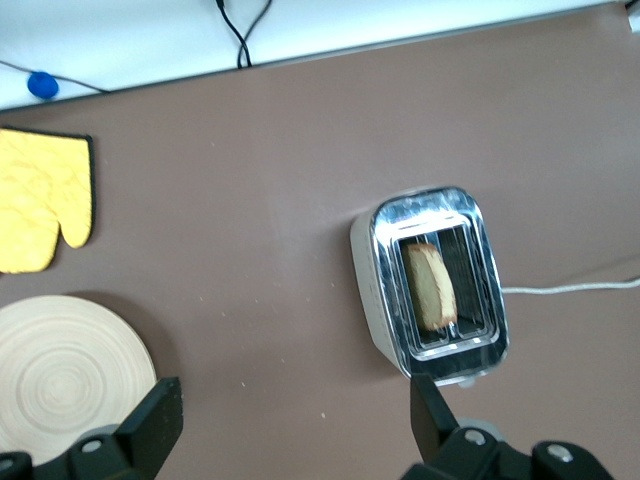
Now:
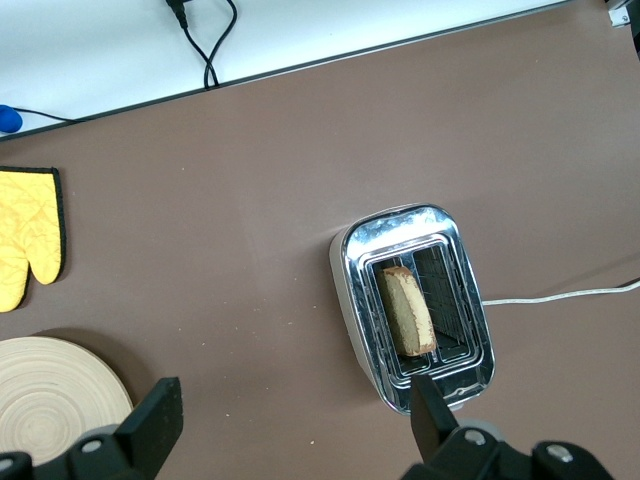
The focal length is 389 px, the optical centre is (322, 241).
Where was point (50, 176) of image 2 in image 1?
[84, 143]
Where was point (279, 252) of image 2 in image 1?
[301, 230]
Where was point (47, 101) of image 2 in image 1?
[84, 70]
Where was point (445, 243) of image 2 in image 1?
[468, 225]
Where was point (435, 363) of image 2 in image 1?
[453, 338]
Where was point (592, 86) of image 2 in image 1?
[609, 89]
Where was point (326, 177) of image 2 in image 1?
[350, 161]
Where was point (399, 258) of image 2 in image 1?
[424, 236]
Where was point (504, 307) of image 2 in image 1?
[514, 296]
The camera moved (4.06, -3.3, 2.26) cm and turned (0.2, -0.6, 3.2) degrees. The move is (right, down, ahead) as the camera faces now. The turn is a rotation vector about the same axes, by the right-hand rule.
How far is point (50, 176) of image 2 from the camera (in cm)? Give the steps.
Match in image 1: (84, 143)
Lens distortion: small
Without the rotation = (84, 143) rotated by (-0.2, 0.6, -3.2) degrees = (85, 158)
Disparity in x = 85 - 50 = 35 px
Pixels from centre = 85 - 322 = -237 px
Depth = (focal length * move right - pixels from centre * move ahead) / disparity = (389 * 4.06 - (-237) * 2.26) / 35 = (1579.34 - (-535.62)) / 35 = 2114.96 / 35 = 60.4 cm
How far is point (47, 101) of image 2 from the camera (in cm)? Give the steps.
Match in image 1: (84, 70)
Lens distortion: small
Without the rotation = (84, 70) rotated by (-0.2, 0.6, -3.2) degrees = (81, 86)
Disparity in x = 81 - 47 = 34 px
Pixels from centre = 81 - 322 = -241 px
Depth = (focal length * move right - pixels from centre * move ahead) / disparity = (389 * 4.06 - (-241) * 2.26) / 34 = (1579.34 - (-544.66)) / 34 = 2124 / 34 = 62.5 cm
